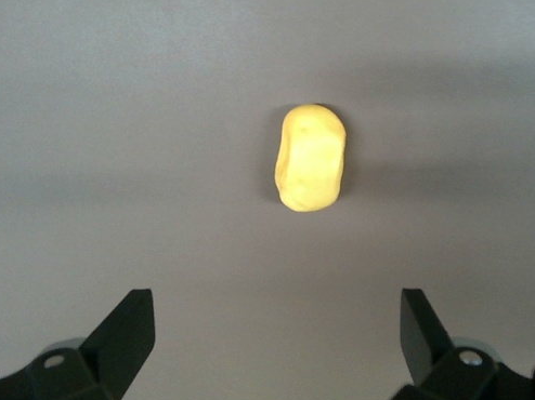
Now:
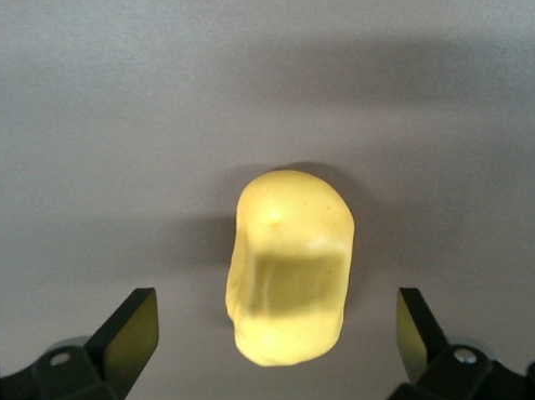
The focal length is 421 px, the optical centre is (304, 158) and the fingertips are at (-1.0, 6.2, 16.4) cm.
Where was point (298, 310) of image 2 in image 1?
[316, 175]
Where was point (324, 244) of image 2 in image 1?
[330, 139]
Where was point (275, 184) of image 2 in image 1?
[304, 109]
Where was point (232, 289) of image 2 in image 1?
[280, 170]
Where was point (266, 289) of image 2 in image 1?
[300, 163]
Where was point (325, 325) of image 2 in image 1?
[330, 183]
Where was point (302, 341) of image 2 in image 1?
[318, 192]
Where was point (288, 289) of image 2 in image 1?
[311, 163]
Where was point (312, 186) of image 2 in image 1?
[324, 111]
